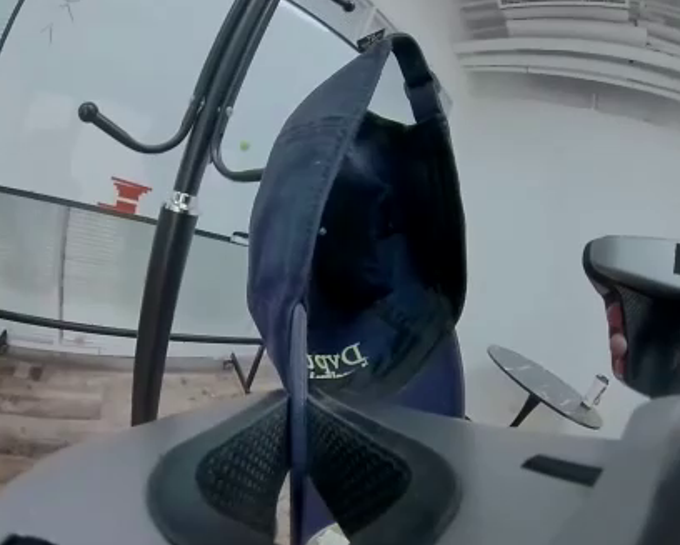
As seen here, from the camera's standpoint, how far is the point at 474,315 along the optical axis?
1.850 meters

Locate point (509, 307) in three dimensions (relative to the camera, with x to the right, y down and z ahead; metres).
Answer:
(1.230, 0.254, 1.698)

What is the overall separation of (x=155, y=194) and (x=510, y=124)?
248.1cm

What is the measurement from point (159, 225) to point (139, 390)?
275 mm

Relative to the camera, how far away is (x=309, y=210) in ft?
0.319

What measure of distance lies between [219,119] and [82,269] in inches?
42.26

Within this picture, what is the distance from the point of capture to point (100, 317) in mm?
836

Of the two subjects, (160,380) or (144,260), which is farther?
(144,260)

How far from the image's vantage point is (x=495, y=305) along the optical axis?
1.761 meters

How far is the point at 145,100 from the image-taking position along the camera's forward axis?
0.478m

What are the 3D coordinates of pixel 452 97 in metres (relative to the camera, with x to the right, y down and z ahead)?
(1.002, -1.458, 1.831)

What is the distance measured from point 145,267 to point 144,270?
0.059 feet

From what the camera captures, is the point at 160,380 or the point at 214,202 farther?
the point at 214,202

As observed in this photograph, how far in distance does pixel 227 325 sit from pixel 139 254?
2.028 feet

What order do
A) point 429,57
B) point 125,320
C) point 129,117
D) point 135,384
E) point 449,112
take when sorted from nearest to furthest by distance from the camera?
point 135,384 < point 129,117 < point 125,320 < point 429,57 < point 449,112

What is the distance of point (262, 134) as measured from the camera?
0.728 metres

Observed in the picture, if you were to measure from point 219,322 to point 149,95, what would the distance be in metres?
1.104

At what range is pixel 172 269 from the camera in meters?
0.266

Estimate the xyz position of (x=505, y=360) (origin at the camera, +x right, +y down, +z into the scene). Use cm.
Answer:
(91.6, 47.8, 125.6)

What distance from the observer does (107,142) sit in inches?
18.00

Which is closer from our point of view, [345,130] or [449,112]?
[345,130]

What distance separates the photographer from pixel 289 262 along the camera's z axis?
98mm

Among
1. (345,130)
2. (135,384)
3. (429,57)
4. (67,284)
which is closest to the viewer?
(345,130)
